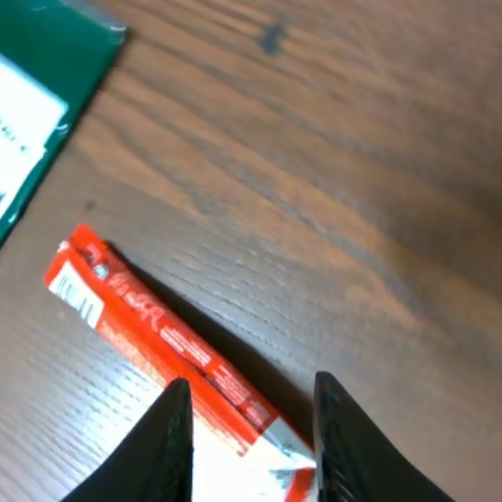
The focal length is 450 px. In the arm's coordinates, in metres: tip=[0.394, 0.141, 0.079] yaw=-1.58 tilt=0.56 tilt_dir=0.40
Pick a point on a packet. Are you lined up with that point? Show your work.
Packet: at (89, 279)
Spot straight below the gripper: (298, 354)
Error right in the image ≈ -0.089 m
Error up in the image ≈ 0.030 m
Image right, in the arm's axes = (cos(yaw), sin(yaw)) = (cos(-1.58), sin(-1.58)) = (-0.009, -1.000)
Image up, in the arm's axes = (-sin(yaw), cos(yaw)) = (1.000, -0.009)
Move = error right × image right + error up × image up = -0.089 × (-0.009, -1.000) + 0.030 × (1.000, -0.009) = (0.031, 0.089) m
Goal = tip + move = (0.394, 0.141) + (0.031, 0.089) = (0.425, 0.230) m
Distance to move = √(0.031² + 0.089²) = 0.094 m
Lined up (within 0.02 m)? 0.094 ≥ 0.02, so no
